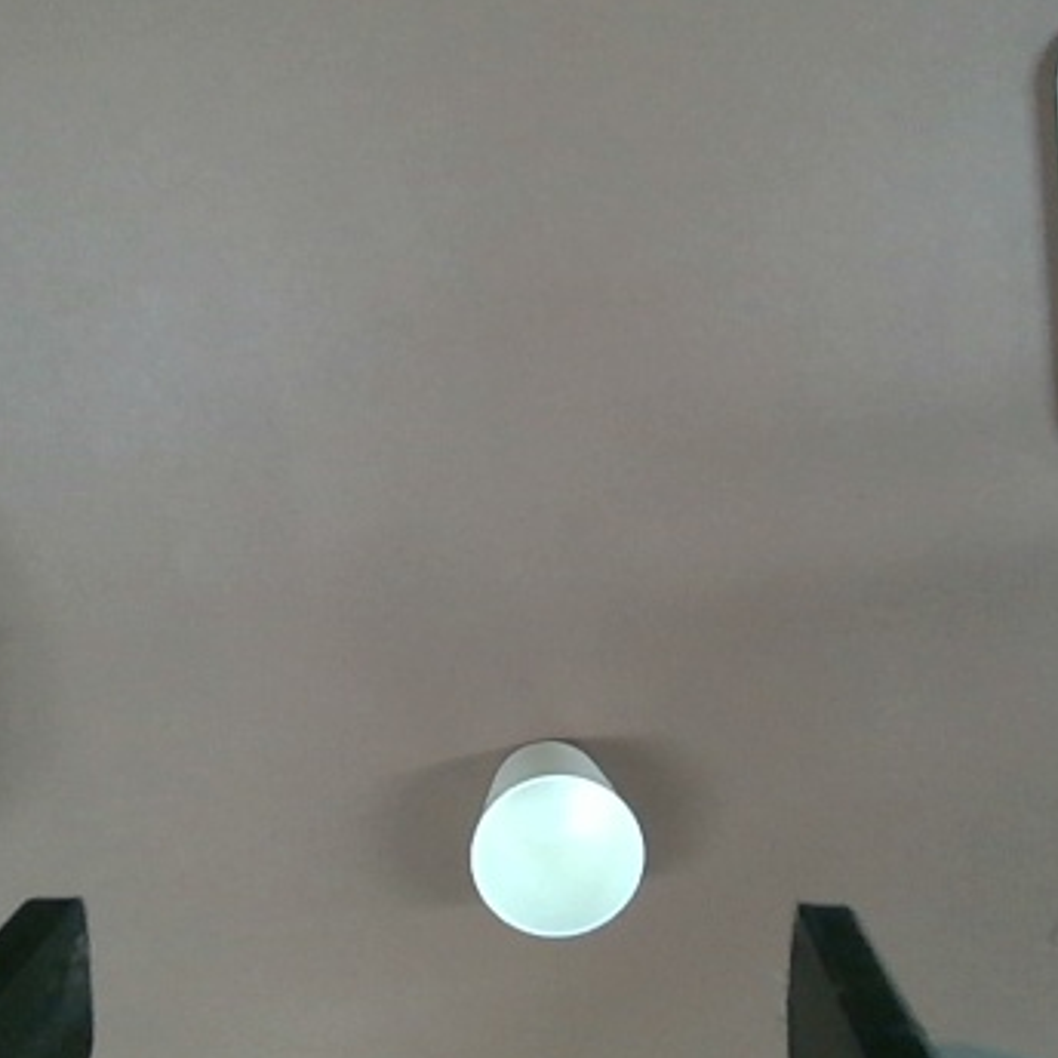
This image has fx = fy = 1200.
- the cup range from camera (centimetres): 52.0
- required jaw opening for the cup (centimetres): 7.9
